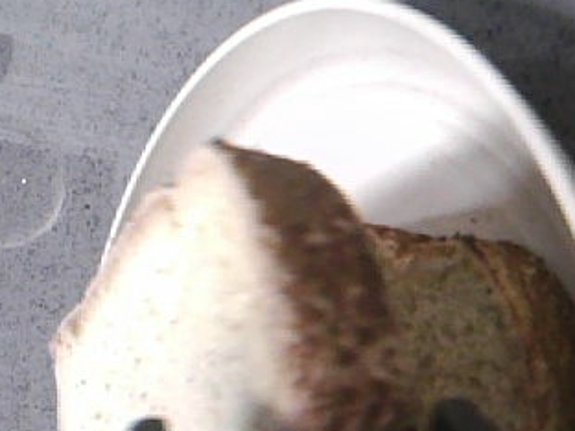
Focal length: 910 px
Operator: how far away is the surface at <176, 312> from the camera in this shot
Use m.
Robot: 0.147
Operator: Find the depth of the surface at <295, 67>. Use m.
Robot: 0.207
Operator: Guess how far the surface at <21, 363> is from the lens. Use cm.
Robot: 36.5
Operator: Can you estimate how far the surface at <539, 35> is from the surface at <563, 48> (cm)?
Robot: 0.7
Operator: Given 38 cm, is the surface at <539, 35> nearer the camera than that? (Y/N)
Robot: Y
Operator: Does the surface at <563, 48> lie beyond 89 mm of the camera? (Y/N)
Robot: Y
